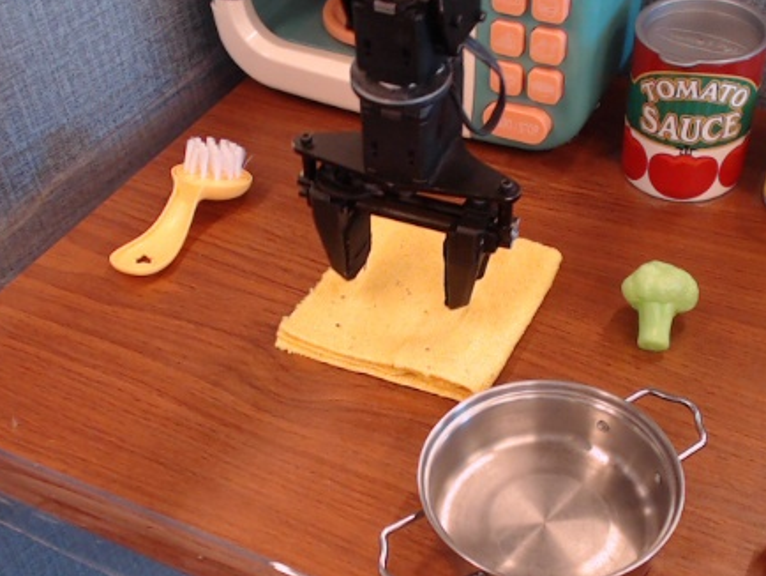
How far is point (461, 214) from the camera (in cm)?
46.2
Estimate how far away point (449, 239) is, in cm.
45.8
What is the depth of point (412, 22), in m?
0.391
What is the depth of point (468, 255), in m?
0.460
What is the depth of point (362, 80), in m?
0.418
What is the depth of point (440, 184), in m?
0.447
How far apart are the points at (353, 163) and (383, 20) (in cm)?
7.5
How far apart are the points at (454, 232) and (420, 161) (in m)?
0.034
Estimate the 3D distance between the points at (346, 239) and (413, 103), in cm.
9.5
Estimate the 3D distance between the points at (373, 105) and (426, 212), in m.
0.064
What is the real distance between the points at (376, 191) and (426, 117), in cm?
5.7
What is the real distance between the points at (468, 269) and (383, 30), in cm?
11.1
